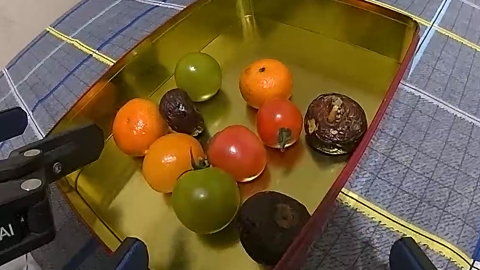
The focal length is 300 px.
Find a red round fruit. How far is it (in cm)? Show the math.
Pixel: (237, 150)
Edge pixels: (214, 136), (264, 168)
Span in the image = sqrt((264 - 214)**2 + (168 - 136)**2) = 59 px
Actual span ~ 3.4 cm
Distance = focal length * actual span / span in the image = 300 * 3.4 / 59 = 17.3 cm
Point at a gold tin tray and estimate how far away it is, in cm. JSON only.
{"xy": [342, 43], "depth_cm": 24.4}
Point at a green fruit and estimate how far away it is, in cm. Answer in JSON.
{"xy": [196, 74], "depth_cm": 20.1}
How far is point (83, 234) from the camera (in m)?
0.17
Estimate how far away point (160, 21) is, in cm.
31.0
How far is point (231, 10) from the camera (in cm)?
26.3
